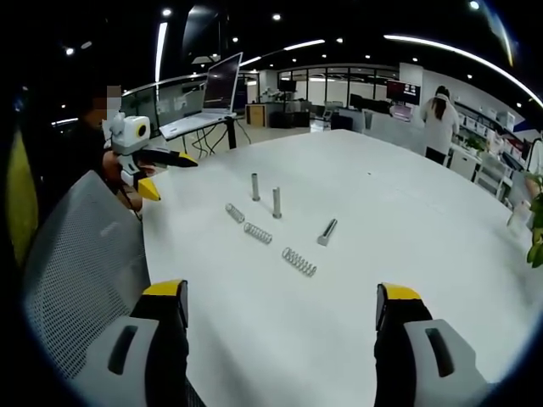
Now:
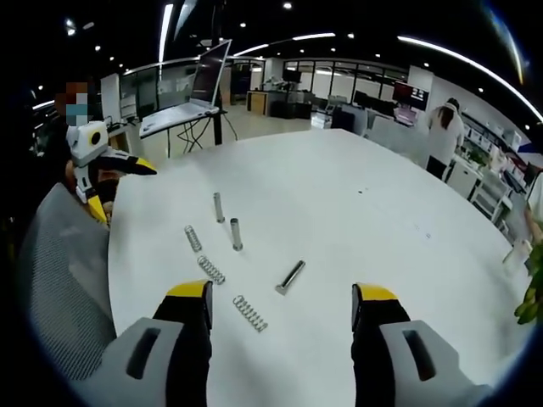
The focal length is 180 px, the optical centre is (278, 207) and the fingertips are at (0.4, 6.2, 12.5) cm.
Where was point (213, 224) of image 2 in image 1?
[250, 202]
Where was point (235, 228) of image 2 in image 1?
[276, 196]
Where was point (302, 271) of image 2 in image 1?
[336, 227]
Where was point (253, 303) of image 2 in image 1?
[300, 253]
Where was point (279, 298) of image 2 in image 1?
[322, 248]
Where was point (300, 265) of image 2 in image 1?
[334, 222]
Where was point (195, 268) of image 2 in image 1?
[241, 235]
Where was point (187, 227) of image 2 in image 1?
[228, 205]
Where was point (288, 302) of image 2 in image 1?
[330, 249]
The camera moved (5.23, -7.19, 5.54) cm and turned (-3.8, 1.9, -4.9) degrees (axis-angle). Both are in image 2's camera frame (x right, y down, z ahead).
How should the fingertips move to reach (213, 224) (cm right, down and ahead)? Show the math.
Same point in image 1: (250, 202)
Lens distortion: small
Corrected for the turn = (250, 202) rotated by (3.8, -1.9, 4.9) degrees = (245, 187)
Parallax in y = 187 - 224 = -37 px
Pixels from centre = 187 - 207 = -20 px
Depth = (focal length * move down - pixels from centre * move ahead) / parallax = (180 * (-7.19) - (-20) * 5.54) / (-37) = (-1294.2 - (-110.8)) / (-37) = -1183.4 / (-37) = 32.0 cm
Right of the camera: about -12.1 cm
Down from the camera: about 3.2 cm
Offset = (right, down, depth) - fingertips = (-12.1, 3.2, 32.0) - (0.4, 6.2, 12.5) = (-12.5, -3.0, 19.5) cm
Between the fingers? no
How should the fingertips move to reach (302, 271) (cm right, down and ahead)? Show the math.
Same point in image 1: (336, 227)
Lens distortion: small
Corrected for the turn = (336, 227) rotated by (3.8, -1.9, 4.9) degrees = (328, 219)
Parallax in y = 219 - 271 = -52 px
Pixels from centre = 219 - 207 = 12 px
Depth = (focal length * move down - pixels from centre * move ahead) / parallax = (180 * (-7.19) - 12 * 5.54) / (-52) = (-1294.2 - 66.48) / (-52) = -1360.68 / (-52) = 26.2 cm
Right of the camera: about 3.7 cm
Down from the camera: about 9.9 cm
Offset = (right, down, depth) - fingertips = (3.7, 9.9, 26.2) - (0.4, 6.2, 12.5) = (3.3, 3.7, 13.7) cm
Between the fingers? no
